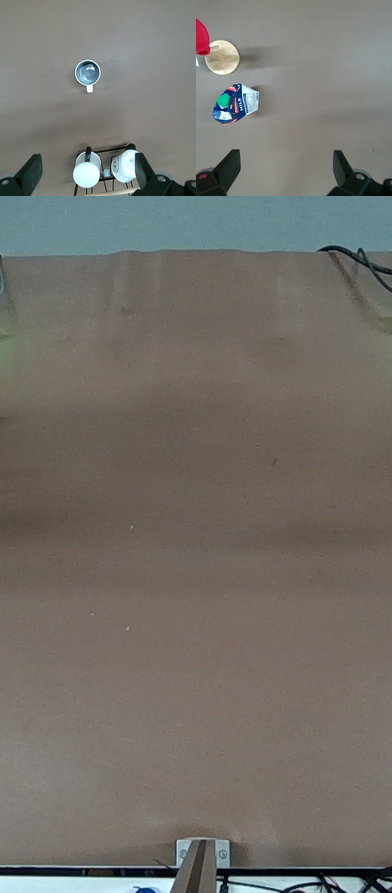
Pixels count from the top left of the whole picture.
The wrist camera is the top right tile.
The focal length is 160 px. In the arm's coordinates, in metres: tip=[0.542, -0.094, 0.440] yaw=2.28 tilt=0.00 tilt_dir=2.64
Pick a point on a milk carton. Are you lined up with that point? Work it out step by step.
Milk carton: at (235, 104)
Spot straight below the gripper: (294, 105)
Error right in the image ≈ -0.165 m
Error up in the image ≈ 0.027 m
Image right, in the arm's axes = (cos(yaw), sin(yaw)) = (cos(2.28), sin(2.28)) = (-0.651, 0.759)
Image up, in the arm's axes = (-sin(yaw), cos(yaw)) = (-0.759, -0.651)
Move = error right * image right + error up * image up = -0.165 * (-0.651, 0.759) + 0.027 * (-0.759, -0.651) = (0.087, -0.143) m
Goal = tip + move = (0.542, -0.094) + (0.087, -0.143) = (0.629, -0.237) m
Length of the move = sqrt(0.087^2 + (-0.143)^2) = 0.167 m
Lined up (within 0.02 m)? 0.167 >= 0.02, so no
